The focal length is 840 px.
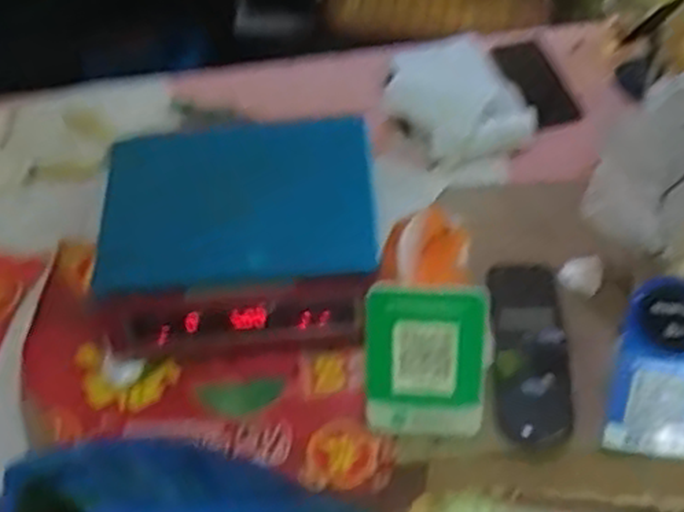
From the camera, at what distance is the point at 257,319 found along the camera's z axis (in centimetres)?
88.7

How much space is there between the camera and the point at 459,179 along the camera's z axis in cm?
105.0

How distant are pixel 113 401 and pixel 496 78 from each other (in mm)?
619

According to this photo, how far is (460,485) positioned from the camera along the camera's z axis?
818 mm

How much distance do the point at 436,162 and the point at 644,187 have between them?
0.978ft

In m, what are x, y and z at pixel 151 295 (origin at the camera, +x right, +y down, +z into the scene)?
(-0.197, 0.041, 0.877)

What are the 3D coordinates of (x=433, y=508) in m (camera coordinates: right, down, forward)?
(0.089, 0.246, 0.821)

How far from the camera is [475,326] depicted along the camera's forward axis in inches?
31.30

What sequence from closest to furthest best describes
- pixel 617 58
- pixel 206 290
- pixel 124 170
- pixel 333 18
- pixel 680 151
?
pixel 680 151
pixel 206 290
pixel 124 170
pixel 617 58
pixel 333 18

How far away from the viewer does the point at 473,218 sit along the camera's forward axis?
973 millimetres

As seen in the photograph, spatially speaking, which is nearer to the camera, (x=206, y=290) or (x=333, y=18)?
(x=206, y=290)

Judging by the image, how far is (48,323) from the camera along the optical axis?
2.988 ft

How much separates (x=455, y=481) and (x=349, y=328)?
190 mm

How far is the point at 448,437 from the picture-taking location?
84.1 cm

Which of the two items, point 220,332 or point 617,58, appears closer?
point 220,332

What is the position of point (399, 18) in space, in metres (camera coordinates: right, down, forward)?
(0.113, -0.473, 1.667)

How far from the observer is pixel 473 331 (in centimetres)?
79.4

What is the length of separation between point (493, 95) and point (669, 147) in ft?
1.048

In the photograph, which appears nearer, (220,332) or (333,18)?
(220,332)

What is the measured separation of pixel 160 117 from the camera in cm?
114.4

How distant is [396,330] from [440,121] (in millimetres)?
371

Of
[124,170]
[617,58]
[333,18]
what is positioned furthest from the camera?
[333,18]

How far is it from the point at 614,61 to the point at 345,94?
372mm
